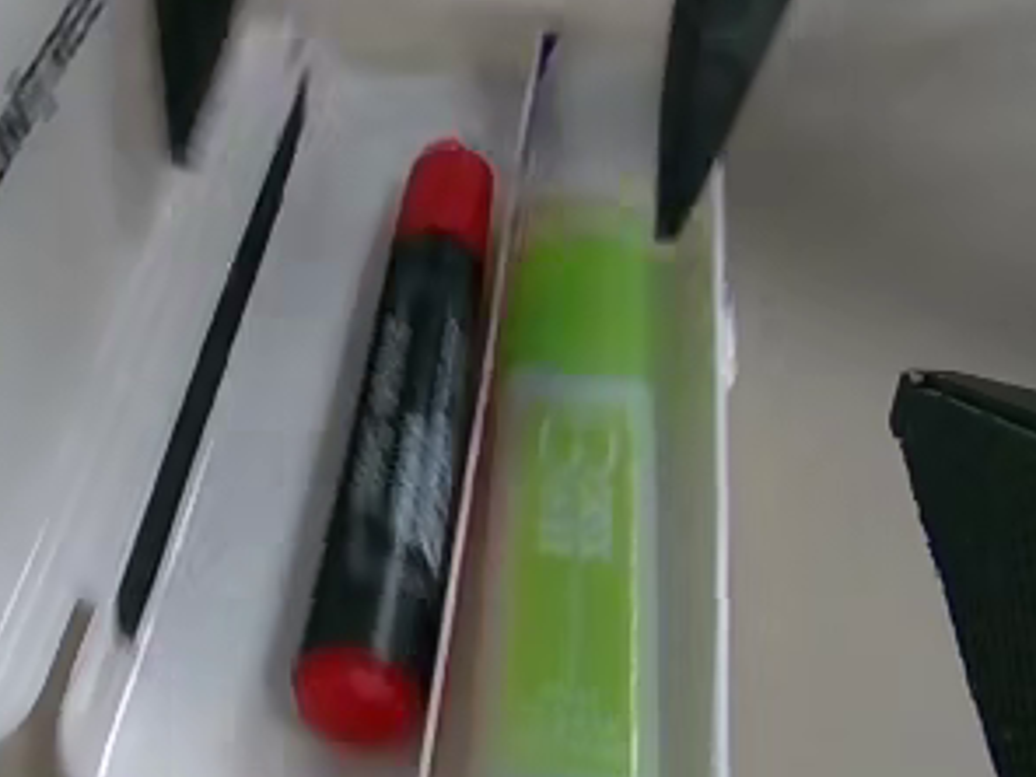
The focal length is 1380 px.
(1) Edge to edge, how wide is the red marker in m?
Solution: about 0.020 m
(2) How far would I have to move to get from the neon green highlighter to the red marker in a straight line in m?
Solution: about 0.031 m
